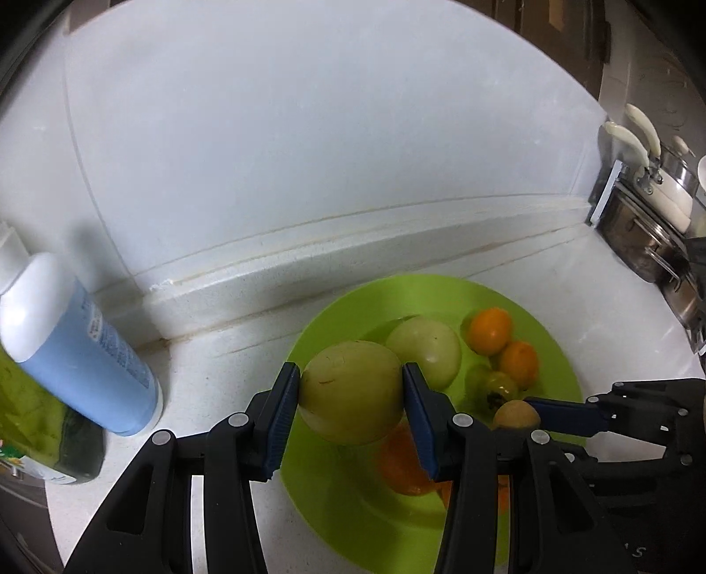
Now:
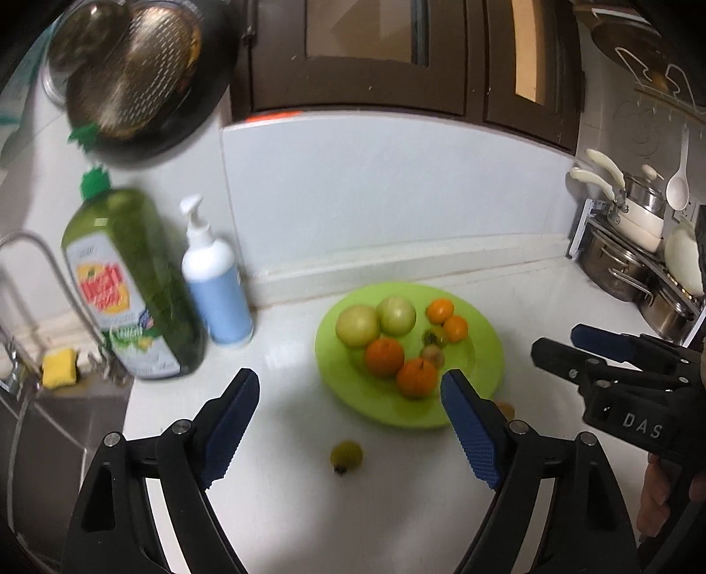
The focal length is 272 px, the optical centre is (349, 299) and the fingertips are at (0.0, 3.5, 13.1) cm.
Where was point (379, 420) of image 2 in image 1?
out of view
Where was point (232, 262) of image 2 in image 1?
[68, 299]
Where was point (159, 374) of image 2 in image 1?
[57, 483]
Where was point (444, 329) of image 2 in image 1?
[505, 367]
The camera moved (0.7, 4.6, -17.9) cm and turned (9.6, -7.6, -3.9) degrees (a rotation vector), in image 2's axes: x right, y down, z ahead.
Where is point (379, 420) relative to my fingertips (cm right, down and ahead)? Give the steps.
In image 1: out of view, so can't triangulate
Depth by eye ≈ 22.8 cm
Right of the camera ≈ 2.7 cm
Down from the camera ≈ 10.9 cm
From the fingertips = (right, down, depth) − fingertips = (2.7, 10.9, 22.8) − (0.0, 3.5, 13.1) = (2.7, 7.4, 9.7) cm
Between the fingers? no
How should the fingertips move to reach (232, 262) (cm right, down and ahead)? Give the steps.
In image 1: (68, 299)
Lens distortion: too large to triangulate
Depth by eye ≈ 26.3 cm
Right of the camera ≈ -12.2 cm
Down from the camera ≈ -3.9 cm
From the fingertips = (right, down, depth) − fingertips = (-12.2, -3.9, 26.3) − (0.0, 3.5, 13.1) = (-12.2, -7.4, 13.2) cm
Between the fingers? no
